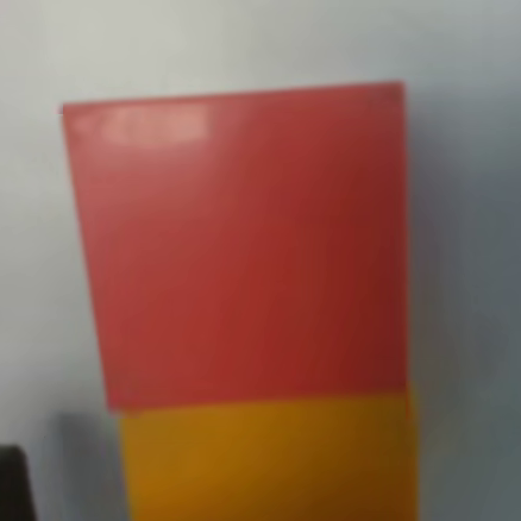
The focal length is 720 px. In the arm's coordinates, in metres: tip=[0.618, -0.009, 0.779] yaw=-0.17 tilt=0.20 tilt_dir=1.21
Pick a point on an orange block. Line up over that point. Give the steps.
Orange block: pixel (268, 488)
Going straight down, the gripper lands at: (309, 466)
Error right in the picture ≈ -0.007 m
Error up in the picture ≈ 0.001 m
Picture right, in the arm's axes = (cos(yaw), sin(yaw)) = (cos(-0.17), sin(-0.17)) = (0.986, -0.169)
Picture up, in the arm's axes = (-sin(yaw), cos(yaw)) = (0.169, 0.986)
Move = error right × picture right + error up × picture up = -0.007 × (0.986, -0.169) + 0.001 × (0.169, 0.986) = (-0.007, 0.002) m
Goal = tip + move = (0.618, -0.009) + (-0.007, 0.002) = (0.611, -0.007) m
Length of the move = √((-0.007)² + 0.002²) = 0.007 m
Lined up to begin with (within 0.02 m)? 0.007 < 0.02, so yes
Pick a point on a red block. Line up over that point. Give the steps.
Red block: pixel (244, 250)
Going straight down, the gripper lands at: (309, 466)
Error right in the picture ≈ -0.011 m
Error up in the picture ≈ 0.039 m
Picture right, in the arm's axes = (cos(yaw), sin(yaw)) = (cos(-0.17), sin(-0.17)) = (0.986, -0.169)
Picture up, in the arm's axes = (-sin(yaw), cos(yaw)) = (0.169, 0.986)
Move = error right × picture right + error up × picture up = -0.011 × (0.986, -0.169) + 0.039 × (0.169, 0.986) = (-0.004, 0.040) m
Goal = tip + move = (0.618, -0.009) + (-0.004, 0.040) = (0.614, 0.031) m
Length of the move = √((-0.004)² + 0.040²) = 0.040 m
Lined up to begin with (within 0.02 m)? 0.040 ≥ 0.02, so no
